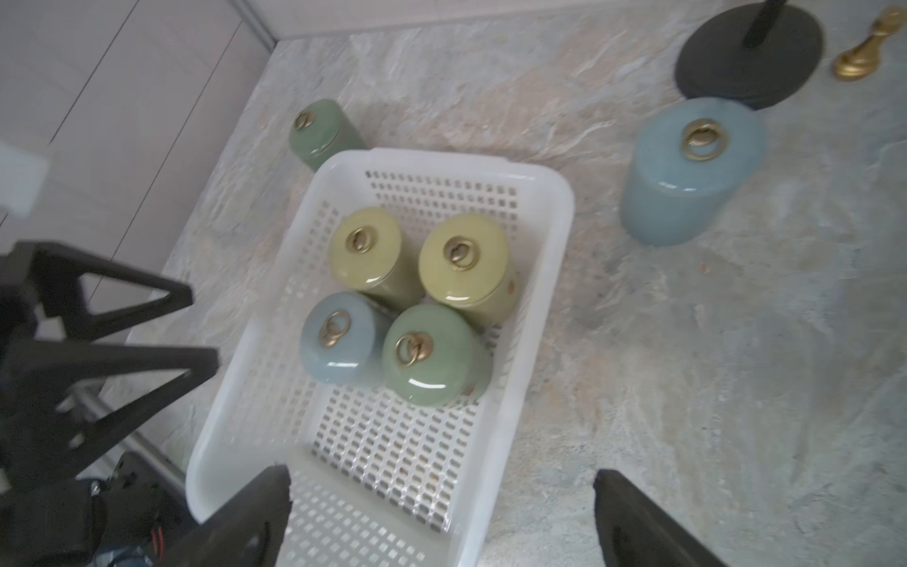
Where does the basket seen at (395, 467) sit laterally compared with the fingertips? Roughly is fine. That's 0.05 metres left.
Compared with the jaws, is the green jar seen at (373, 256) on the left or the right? I'm going with left.
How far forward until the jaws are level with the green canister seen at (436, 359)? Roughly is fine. About 0.14 metres along the axis.
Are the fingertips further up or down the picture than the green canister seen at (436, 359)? The fingertips are further down in the picture.
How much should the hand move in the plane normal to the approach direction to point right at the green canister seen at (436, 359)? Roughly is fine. Shift 0.01 metres left and 0.07 metres down.
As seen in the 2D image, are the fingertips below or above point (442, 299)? In the 2D image, the fingertips are below point (442, 299).
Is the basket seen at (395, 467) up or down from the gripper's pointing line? Move the gripper down.
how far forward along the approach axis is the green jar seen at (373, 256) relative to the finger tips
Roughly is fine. Approx. 0.22 metres.
